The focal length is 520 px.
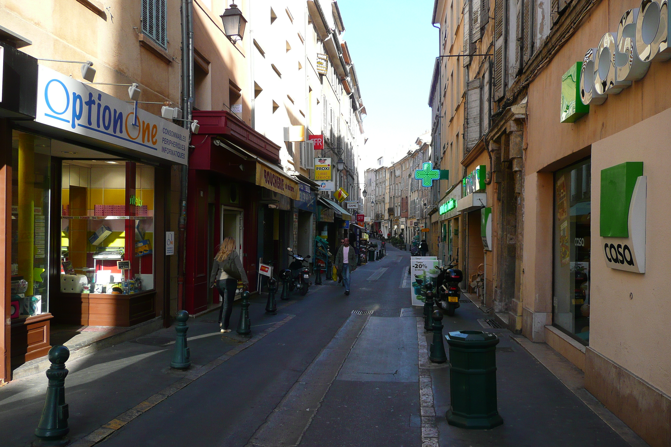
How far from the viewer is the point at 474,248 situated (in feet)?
53.2

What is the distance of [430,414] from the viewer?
5.07 metres

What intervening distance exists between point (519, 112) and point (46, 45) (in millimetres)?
7251

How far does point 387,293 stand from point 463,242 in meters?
3.41

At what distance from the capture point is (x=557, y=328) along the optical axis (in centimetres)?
796

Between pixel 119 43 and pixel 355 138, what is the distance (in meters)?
40.2

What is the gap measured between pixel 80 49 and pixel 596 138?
6.51m

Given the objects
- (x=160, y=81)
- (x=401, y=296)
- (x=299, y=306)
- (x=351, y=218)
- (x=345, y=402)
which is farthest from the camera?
(x=351, y=218)

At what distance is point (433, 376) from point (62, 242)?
6318mm

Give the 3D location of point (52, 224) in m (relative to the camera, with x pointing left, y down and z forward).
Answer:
(4.58, 0.01, 8.42)

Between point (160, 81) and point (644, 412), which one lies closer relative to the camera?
point (644, 412)

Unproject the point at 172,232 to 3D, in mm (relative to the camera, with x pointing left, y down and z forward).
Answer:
(2954, 168, 9398)

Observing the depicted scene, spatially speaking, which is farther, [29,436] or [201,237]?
[201,237]

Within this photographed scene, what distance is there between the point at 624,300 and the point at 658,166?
4.42 ft

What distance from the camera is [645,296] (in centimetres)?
446

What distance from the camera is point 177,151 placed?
30.3 feet

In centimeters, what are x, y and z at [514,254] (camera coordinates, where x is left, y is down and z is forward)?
(-364, 64, 1060)

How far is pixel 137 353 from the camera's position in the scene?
24.2ft

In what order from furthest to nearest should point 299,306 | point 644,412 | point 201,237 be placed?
1. point 299,306
2. point 201,237
3. point 644,412

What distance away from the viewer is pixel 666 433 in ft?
12.9

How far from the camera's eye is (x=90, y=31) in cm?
712

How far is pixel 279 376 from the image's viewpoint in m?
6.64
